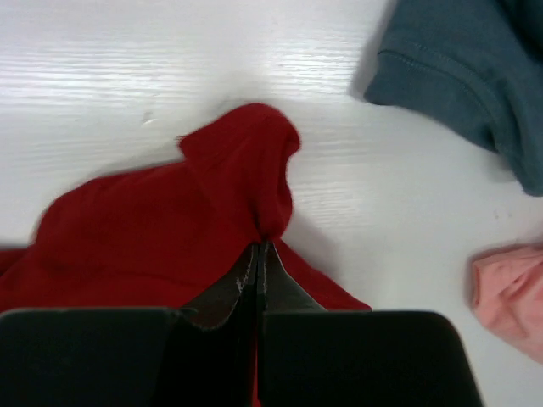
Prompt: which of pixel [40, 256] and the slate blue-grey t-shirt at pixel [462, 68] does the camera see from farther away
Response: From the camera's viewpoint, the farther of pixel [40, 256] and the slate blue-grey t-shirt at pixel [462, 68] is pixel [40, 256].

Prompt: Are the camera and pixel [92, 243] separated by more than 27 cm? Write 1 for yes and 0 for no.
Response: 0

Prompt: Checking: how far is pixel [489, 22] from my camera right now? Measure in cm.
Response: From the viewpoint of this photo, pixel [489, 22] is 15.8 cm away.

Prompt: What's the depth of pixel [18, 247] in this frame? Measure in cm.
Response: The z-distance from the camera to pixel [18, 247] is 20.3 cm.

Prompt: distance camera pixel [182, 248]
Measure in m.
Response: Along the camera's viewing axis, pixel [182, 248] is 0.207 m out.

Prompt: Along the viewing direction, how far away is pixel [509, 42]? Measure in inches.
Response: The camera is separated from pixel [509, 42] by 6.3 in.

